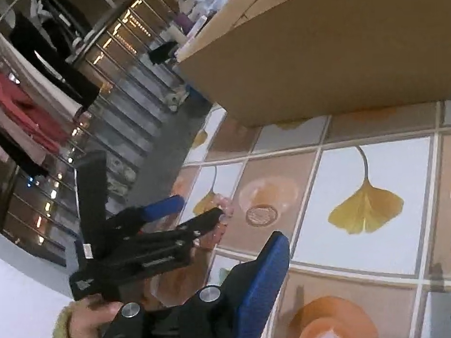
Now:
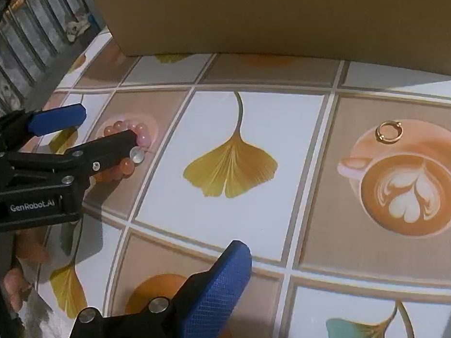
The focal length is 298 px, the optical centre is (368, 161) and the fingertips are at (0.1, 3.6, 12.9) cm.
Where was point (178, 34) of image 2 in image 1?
[288, 104]
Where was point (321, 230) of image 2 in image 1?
[443, 247]
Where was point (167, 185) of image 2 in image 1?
[316, 230]
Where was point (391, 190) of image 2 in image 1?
out of view
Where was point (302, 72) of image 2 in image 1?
[407, 119]
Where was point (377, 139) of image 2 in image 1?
out of view
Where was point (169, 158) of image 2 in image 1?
[313, 209]
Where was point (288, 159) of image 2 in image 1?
[411, 196]
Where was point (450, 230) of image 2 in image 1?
out of view
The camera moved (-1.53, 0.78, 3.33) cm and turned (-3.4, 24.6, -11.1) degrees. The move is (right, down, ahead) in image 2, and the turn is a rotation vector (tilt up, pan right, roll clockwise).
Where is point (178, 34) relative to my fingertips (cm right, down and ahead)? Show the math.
Same point in image 1: (288, 104)
Lens distortion: too large to triangulate
Estimated depth ≈ 17.0 cm
Right of the camera ≈ -13.9 cm
Down from the camera ≈ -9.3 cm
From the fingertips = (right, down, depth) - fingertips = (-13.9, -9.3, 17.0) - (0.1, 3.6, 12.9) = (-14.0, -12.9, 4.1) cm
Between the fingers? no
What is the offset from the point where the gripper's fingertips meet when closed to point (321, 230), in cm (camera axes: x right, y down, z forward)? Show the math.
Same point in image 1: (443, 247)
Lens distortion: too large to triangulate
Estimated depth ≈ 12.1 cm
Right of the camera = (x - centre x) * depth / focal length = (321 - 368) * 12.1 / 298 = -1.9 cm
Down from the camera = (y - centre y) * depth / focal length = (230 - 161) * 12.1 / 298 = 2.8 cm
From the fingertips = (right, down, depth) - fingertips = (-1.9, 2.8, 12.1) - (0.1, 3.6, 12.9) = (-2.0, -0.8, -0.8) cm
Between the fingers? maybe
